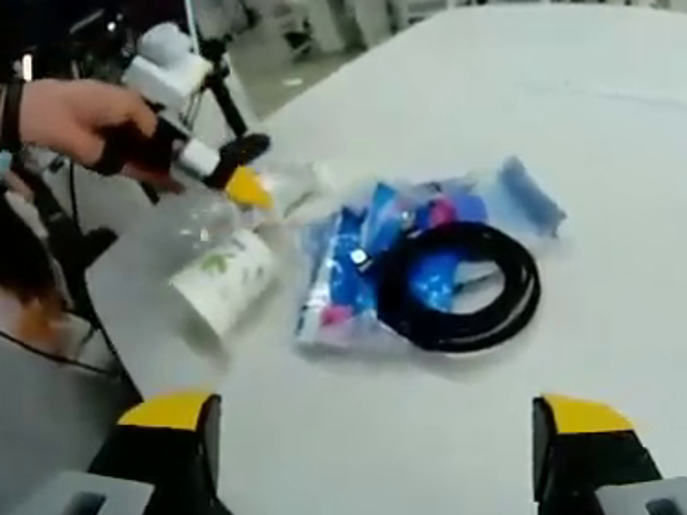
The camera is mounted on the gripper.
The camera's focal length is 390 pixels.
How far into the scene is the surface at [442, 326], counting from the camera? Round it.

Estimated at 0.23 m.

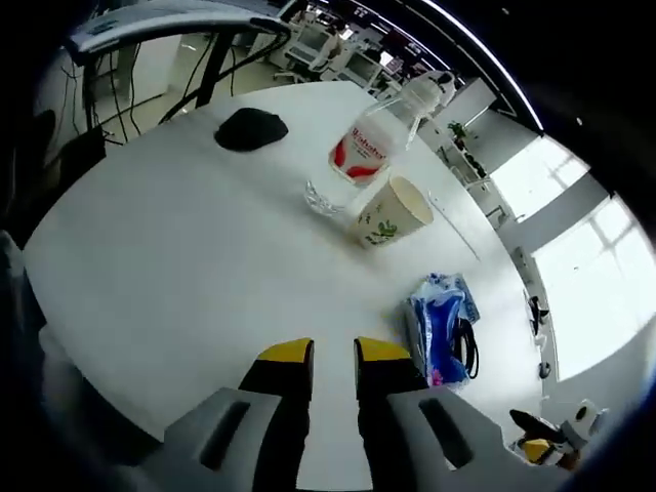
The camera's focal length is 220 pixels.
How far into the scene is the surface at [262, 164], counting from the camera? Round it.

Estimated at 0.23 m.

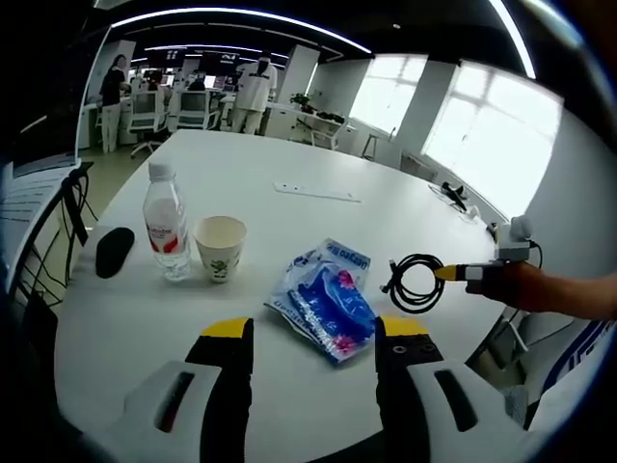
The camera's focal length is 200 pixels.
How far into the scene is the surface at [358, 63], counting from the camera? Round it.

Estimated at 3.80 m.

